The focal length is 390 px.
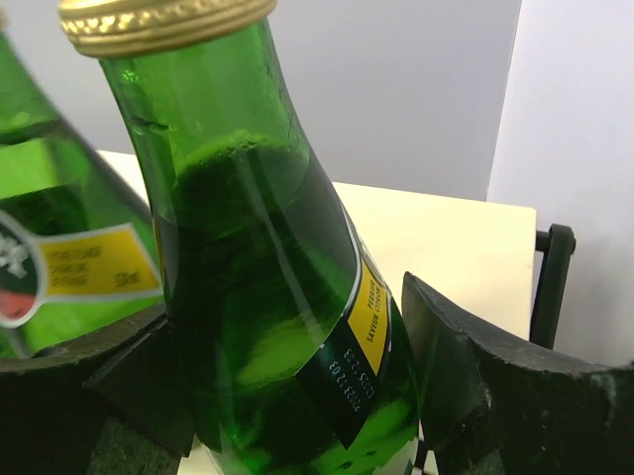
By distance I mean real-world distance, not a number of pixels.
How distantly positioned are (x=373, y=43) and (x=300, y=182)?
1.265 feet

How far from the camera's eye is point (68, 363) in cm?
6.6

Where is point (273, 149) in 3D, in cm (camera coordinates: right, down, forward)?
(-0.9, -1.5, 6.6)

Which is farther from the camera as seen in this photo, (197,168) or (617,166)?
(617,166)

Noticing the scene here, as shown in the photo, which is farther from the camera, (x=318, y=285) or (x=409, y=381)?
(x=409, y=381)

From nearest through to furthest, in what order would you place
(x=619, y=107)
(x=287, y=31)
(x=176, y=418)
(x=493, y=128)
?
1. (x=176, y=418)
2. (x=619, y=107)
3. (x=287, y=31)
4. (x=493, y=128)

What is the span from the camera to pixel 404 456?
0.102m

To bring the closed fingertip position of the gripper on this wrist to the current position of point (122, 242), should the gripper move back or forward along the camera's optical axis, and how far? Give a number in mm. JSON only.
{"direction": "back", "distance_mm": 31}

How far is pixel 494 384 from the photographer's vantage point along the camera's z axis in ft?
0.215

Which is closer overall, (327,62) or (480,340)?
(480,340)

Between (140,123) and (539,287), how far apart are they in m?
0.259

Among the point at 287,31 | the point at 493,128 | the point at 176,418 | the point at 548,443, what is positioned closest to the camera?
the point at 548,443

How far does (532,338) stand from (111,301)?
23.5 centimetres

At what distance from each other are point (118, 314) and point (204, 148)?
0.270 ft

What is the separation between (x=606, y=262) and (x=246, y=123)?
0.312 meters

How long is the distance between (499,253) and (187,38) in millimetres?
236

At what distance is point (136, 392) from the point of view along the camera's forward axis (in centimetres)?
8.3

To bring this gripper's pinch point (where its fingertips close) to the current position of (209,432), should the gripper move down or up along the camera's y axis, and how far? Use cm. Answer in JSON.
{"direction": "down", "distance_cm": 2.6}

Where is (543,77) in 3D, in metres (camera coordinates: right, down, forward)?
(0.194, -0.140, 0.342)

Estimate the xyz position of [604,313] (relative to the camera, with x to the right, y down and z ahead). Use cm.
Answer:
(21.1, 5.8, 29.0)

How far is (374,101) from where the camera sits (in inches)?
17.45

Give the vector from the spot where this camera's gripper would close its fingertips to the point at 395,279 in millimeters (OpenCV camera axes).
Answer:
(49, 9, 92)

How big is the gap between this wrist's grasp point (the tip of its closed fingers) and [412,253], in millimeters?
124

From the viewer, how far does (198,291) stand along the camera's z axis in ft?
0.241

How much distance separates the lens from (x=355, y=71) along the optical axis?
16.66 inches

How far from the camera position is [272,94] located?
0.065m

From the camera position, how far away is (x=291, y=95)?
0.449 metres
